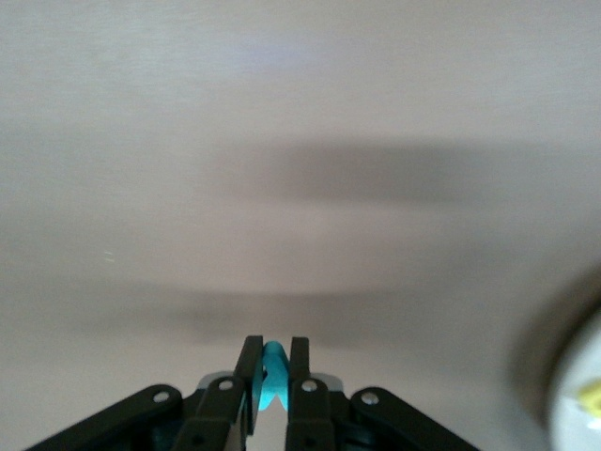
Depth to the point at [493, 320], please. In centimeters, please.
The camera is 21.8 centimeters from the point at [493, 320].
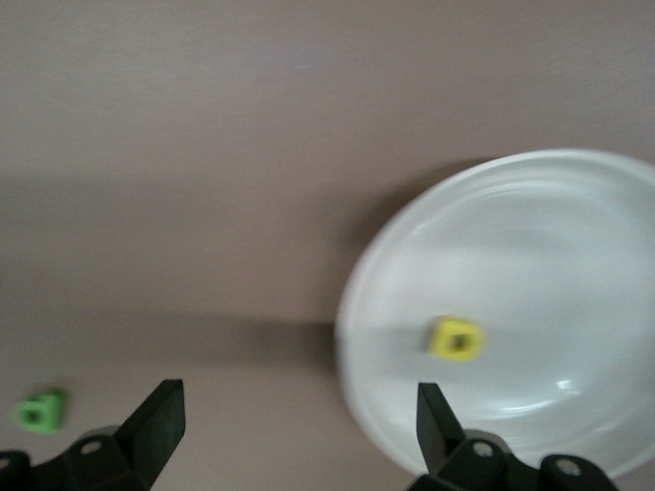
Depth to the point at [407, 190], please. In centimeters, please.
The camera is 21.1 centimeters from the point at [407, 190].
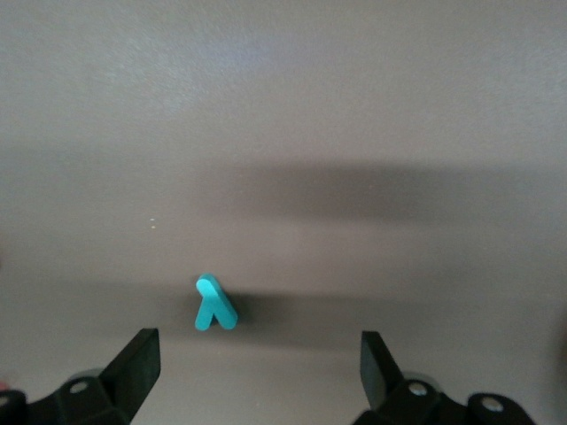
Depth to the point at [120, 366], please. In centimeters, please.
The camera is 11.8 centimeters from the point at [120, 366].
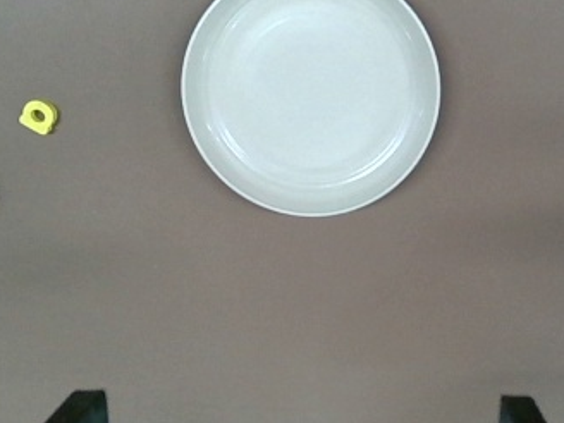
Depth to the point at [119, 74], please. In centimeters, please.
The camera is 54.4 centimeters from the point at [119, 74].
